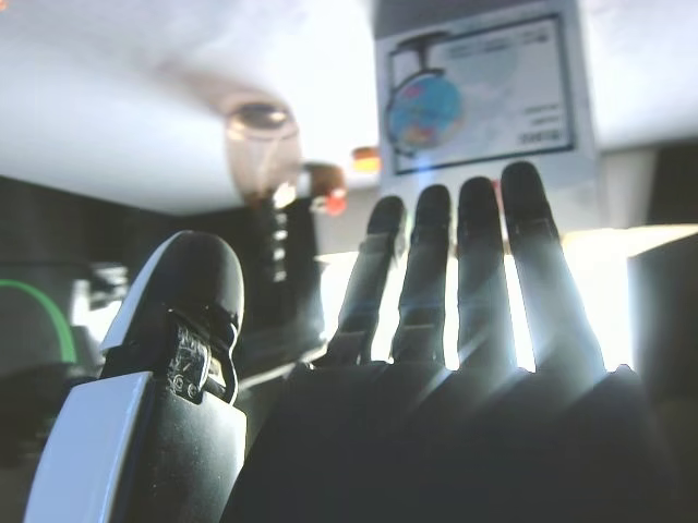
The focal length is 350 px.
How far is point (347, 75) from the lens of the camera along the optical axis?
322 mm

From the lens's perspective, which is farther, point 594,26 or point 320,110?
point 320,110

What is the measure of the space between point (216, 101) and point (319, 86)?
112mm

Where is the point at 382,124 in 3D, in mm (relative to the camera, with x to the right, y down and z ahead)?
(9, -109, 263)

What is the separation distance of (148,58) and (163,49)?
0.071 ft

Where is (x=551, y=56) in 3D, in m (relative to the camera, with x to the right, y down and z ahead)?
(0.119, -0.141, 0.229)

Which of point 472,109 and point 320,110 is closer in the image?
point 472,109

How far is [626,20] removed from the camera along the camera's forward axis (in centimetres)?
25.2

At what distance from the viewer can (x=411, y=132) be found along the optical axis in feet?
0.834

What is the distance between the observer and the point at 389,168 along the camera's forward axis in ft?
0.842

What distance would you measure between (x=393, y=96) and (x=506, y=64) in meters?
0.079

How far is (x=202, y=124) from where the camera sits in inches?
16.19

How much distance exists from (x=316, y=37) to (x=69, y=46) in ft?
0.651

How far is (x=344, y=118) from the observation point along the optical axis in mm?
398

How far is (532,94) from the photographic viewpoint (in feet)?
0.758

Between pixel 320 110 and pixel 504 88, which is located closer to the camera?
pixel 504 88

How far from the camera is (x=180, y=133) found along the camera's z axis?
43.0 centimetres

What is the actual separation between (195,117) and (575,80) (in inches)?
14.55

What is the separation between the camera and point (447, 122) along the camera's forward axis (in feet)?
0.810

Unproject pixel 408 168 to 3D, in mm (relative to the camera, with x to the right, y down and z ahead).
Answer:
(28, -74, 252)

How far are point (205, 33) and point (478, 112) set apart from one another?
214 millimetres
